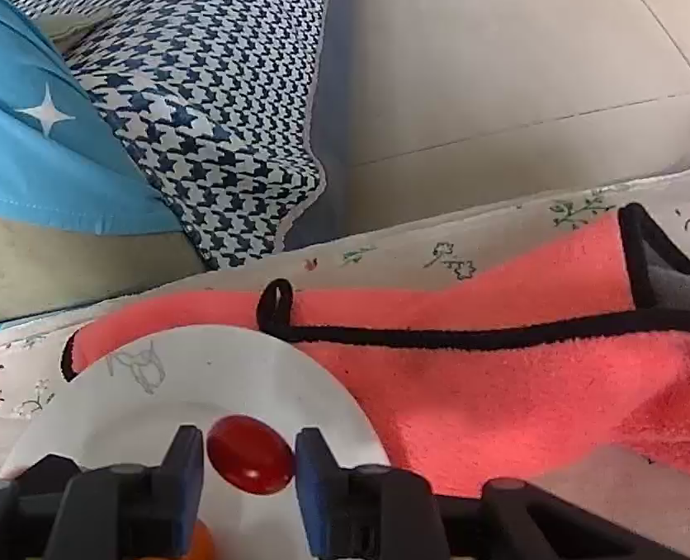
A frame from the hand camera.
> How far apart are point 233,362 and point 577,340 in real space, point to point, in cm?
approx. 12.8 cm
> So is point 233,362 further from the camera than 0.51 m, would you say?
nope
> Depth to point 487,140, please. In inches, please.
approx. 31.5 in
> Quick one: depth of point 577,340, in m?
approx. 0.160 m
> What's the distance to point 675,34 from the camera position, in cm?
approx. 78.7 cm
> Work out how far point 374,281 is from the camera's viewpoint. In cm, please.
approx. 26.8 cm
